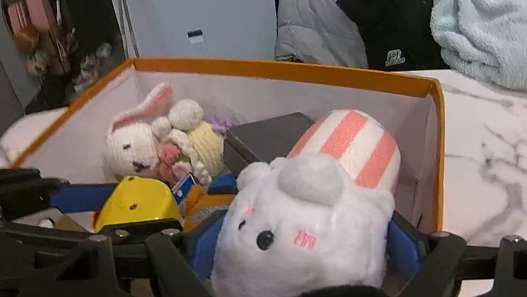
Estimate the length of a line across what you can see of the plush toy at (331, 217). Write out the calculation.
Physical span ≈ 5.6 cm
Edges: (232, 203), (387, 225)
Apparent span = √((387 − 232)² + (225 − 203)²) = 157 px
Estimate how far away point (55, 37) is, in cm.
200.5
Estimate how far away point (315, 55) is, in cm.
78.9
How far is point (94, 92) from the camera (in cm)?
26.9
